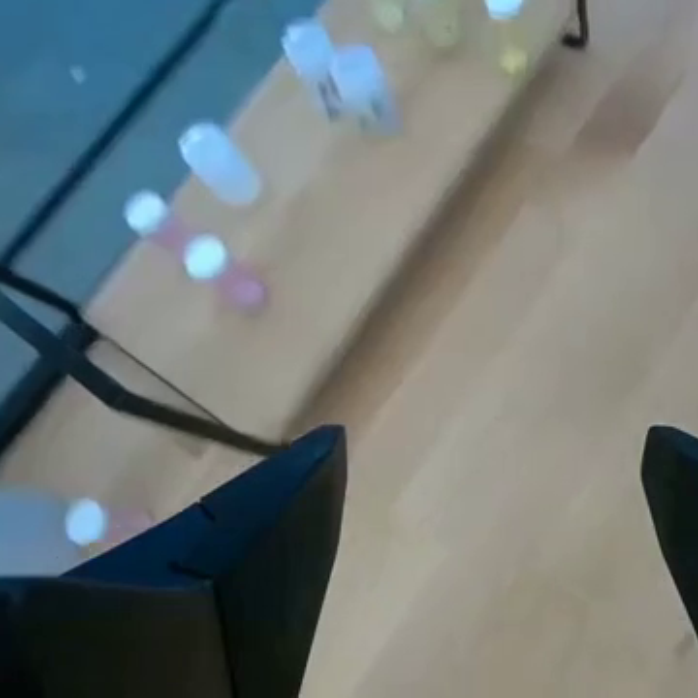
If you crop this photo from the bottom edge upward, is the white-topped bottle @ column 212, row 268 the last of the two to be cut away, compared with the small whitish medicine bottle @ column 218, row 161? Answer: no
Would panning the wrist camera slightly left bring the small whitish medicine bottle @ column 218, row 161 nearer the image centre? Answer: yes
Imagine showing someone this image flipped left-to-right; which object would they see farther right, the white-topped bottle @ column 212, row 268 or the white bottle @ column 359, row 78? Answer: the white-topped bottle
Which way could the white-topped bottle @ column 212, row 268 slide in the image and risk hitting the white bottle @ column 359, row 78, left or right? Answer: right
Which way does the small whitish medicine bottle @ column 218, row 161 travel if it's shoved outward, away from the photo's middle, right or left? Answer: left
